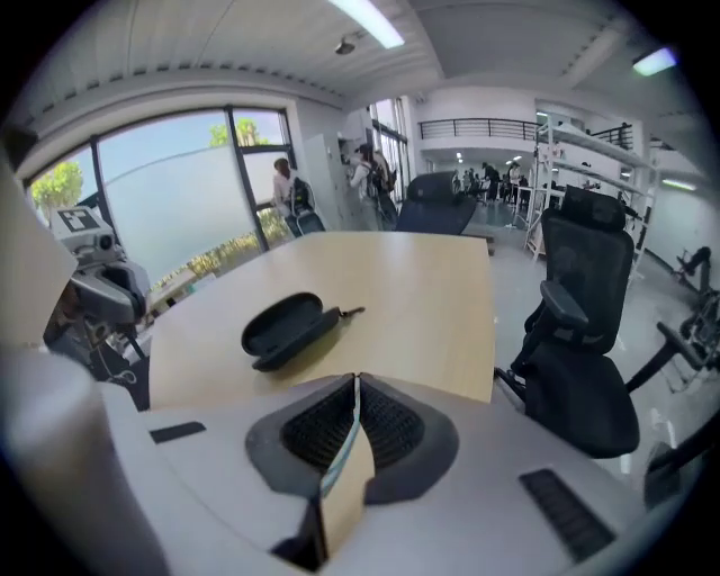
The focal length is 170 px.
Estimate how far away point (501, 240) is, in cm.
242.6
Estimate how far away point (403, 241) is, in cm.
64.2
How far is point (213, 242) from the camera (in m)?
1.71
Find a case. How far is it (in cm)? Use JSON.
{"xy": [291, 327], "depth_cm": 30.0}
